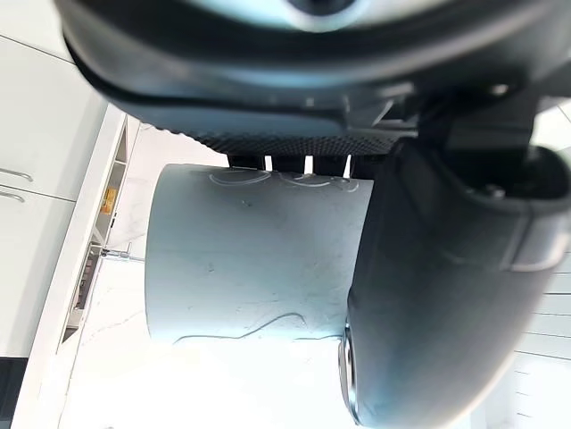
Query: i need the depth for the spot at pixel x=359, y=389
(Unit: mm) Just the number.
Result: 75
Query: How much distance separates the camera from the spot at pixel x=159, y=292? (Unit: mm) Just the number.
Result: 85
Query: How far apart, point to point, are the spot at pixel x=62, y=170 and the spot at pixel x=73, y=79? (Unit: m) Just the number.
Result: 0.287
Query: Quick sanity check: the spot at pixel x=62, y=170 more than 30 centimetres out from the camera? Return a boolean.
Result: true
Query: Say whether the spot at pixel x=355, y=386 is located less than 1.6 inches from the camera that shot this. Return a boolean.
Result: false
